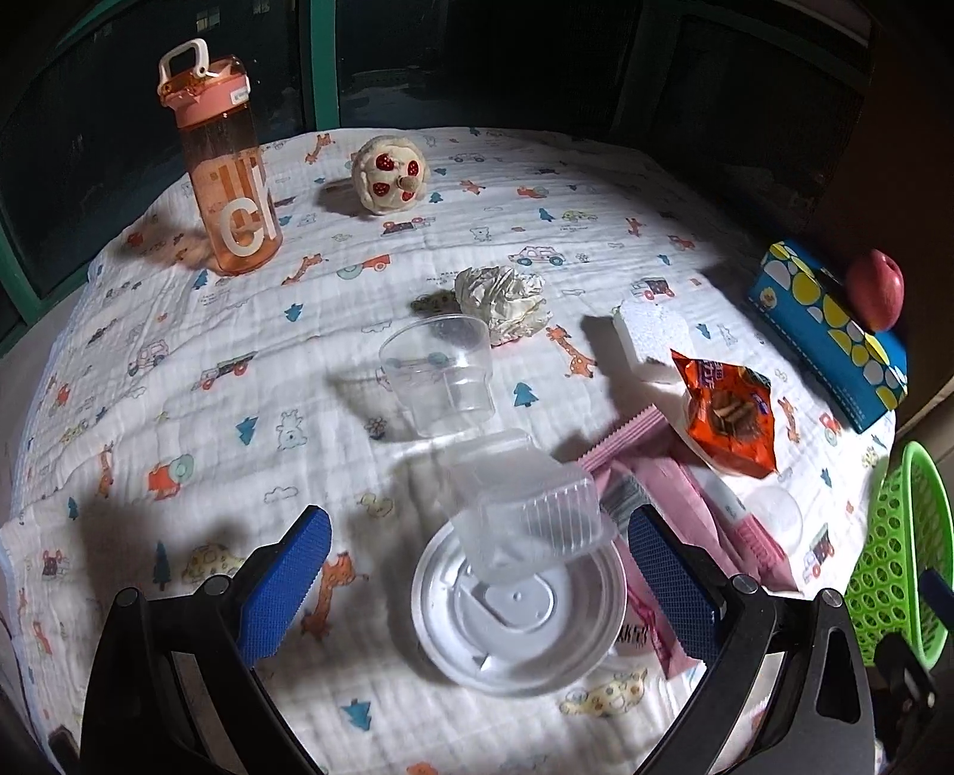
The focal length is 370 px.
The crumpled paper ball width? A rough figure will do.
5 centimetres
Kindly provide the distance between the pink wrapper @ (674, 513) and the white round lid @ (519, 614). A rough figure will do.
8 centimetres
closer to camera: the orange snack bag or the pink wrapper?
The pink wrapper
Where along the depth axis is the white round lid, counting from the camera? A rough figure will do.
15 centimetres
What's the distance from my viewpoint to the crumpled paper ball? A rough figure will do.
22 centimetres
